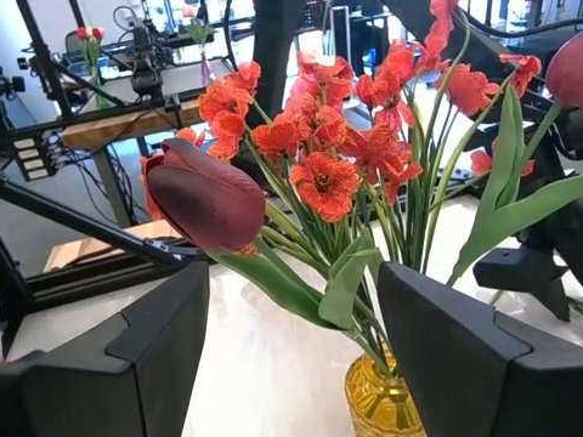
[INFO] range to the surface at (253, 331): 471mm
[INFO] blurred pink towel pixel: Not in this picture
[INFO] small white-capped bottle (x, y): No small white-capped bottle in this image
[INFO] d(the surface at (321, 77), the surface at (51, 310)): 530mm
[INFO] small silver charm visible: No
